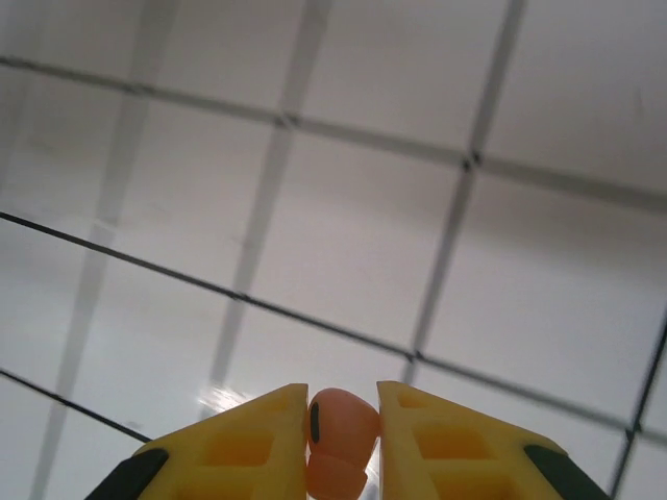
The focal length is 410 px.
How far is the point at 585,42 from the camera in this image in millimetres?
188

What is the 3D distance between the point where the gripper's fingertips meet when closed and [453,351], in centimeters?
12.3

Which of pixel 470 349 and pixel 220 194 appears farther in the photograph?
pixel 220 194

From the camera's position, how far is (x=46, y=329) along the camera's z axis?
0.864ft

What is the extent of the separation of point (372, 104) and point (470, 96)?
0.048 m

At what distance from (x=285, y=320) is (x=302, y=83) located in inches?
5.05

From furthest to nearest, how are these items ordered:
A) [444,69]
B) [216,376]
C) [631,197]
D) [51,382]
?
[51,382] > [216,376] > [444,69] > [631,197]

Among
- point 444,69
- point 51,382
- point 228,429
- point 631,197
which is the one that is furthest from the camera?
point 51,382

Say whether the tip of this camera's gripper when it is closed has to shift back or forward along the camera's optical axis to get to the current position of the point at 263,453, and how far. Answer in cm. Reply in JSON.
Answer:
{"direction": "back", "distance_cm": 2.6}

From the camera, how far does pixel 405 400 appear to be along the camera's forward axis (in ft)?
0.263

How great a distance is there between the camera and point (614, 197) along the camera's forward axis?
0.605 ft

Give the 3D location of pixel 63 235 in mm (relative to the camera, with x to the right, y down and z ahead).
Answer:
(-173, -12, 261)

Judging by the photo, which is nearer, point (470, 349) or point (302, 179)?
point (470, 349)

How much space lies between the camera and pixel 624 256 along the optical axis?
18.3 centimetres

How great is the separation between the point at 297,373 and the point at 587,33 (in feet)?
0.712

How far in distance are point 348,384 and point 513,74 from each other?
174 mm

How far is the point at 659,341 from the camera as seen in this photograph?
7.06 inches

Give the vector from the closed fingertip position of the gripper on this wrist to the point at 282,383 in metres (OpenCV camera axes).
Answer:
(-0.029, 0.036, 0.130)

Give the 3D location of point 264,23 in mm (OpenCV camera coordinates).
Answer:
(-38, -129, 228)

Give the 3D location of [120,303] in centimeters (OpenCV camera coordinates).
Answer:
(-13.0, 3.0, 24.9)

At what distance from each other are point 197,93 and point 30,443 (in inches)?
9.77

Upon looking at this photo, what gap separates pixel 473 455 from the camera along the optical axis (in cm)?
6.9

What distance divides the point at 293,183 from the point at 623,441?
0.198 meters

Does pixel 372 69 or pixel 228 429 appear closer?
pixel 228 429

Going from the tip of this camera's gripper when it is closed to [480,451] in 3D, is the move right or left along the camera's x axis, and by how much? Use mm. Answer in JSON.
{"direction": "right", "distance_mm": 22}

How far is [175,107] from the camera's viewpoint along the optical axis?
0.792 feet

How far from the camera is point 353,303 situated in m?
0.213
